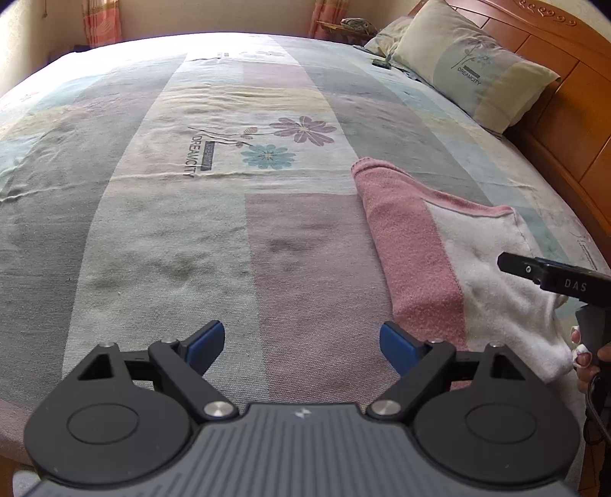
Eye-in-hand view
Tell me the distance between the point at (367, 326) and the point at (497, 152). Give it in mm. A rough figure will do. Digits only.
690
What is the distance between the point at (333, 300) and the point at (268, 218), measured point to point? Give it in mm. A rough figure will do. Digits only.
108
distance from camera to the point at (212, 69)? Give it in mm. A rough figure will do. Digits only.
567
Along the viewing direction, how far away is the point at (268, 218)? Give it in mm. A rough figure will do. Digits only.
287
Does the point at (333, 300) lie farther from the camera than the point at (497, 152)? (Y/N)
N
How far do you reckon the point at (112, 72) is from the point at (346, 27)? Give it in mm. A rough figure will do. Digits only.
1527
Which of these two is further from the camera: the point at (112, 72), the point at (367, 326)?
point at (112, 72)
Check: the point at (346, 27) nearer than 890 millimeters to camera? (Y/N)
N
